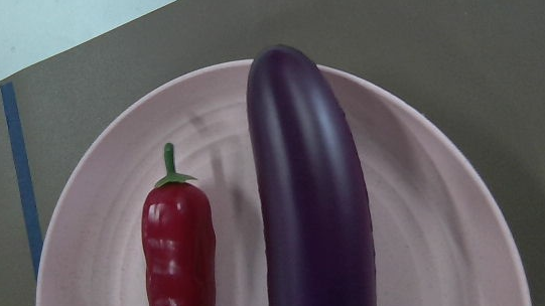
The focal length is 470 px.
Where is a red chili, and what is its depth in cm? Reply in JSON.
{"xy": [179, 244], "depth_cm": 21.5}
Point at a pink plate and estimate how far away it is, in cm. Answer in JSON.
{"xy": [452, 286], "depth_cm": 20.0}
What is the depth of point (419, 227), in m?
0.208
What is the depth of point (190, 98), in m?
0.231
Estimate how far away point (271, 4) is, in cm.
25.1
